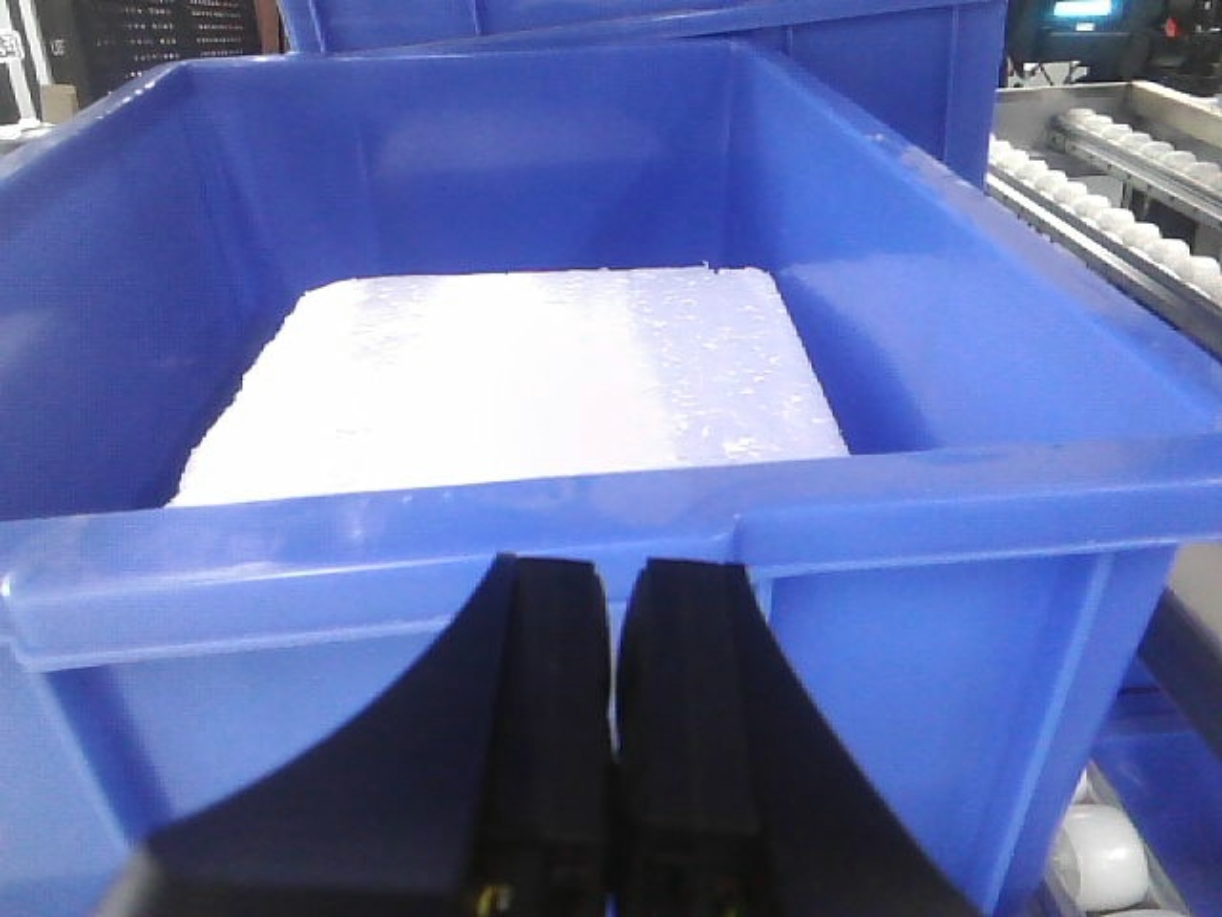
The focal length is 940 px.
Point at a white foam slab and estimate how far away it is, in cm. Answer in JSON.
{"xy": [514, 383], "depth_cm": 40.3}
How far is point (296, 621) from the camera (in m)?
0.173
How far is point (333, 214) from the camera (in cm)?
60.3
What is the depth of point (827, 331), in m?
0.431
